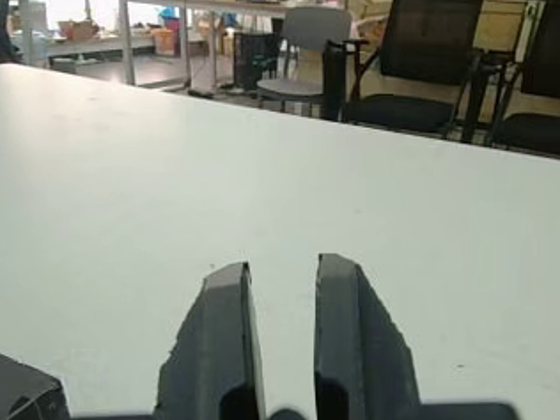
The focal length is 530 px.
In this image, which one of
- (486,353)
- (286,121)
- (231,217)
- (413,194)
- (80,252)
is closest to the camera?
(486,353)

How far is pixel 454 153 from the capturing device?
22.45 inches

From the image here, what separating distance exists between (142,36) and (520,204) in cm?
439.8

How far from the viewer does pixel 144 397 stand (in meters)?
0.208

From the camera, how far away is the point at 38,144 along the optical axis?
1.726 feet

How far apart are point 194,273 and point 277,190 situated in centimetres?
15.2

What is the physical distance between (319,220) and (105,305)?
17.1cm

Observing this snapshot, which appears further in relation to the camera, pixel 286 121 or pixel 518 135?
pixel 518 135

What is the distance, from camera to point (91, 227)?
14.16 inches

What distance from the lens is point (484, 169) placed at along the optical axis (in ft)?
1.724

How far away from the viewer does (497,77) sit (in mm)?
2328

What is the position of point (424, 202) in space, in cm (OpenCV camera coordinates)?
(11.7, -0.5, 42.9)

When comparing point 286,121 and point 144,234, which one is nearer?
point 144,234

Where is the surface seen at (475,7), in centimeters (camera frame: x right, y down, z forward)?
(83.9, -85.2, 237.9)

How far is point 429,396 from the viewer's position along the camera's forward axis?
214 millimetres

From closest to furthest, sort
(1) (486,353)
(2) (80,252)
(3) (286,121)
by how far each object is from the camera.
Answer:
1. (1) (486,353)
2. (2) (80,252)
3. (3) (286,121)

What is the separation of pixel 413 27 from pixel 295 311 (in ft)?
8.059

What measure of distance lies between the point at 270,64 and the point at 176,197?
304.2cm

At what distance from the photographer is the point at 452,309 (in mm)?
281

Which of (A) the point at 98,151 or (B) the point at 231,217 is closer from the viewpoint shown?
(B) the point at 231,217

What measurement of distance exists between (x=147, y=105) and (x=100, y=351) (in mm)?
511

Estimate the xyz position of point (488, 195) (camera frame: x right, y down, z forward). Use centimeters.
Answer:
(17.8, -1.2, 45.1)

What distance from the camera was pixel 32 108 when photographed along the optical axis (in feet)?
2.166
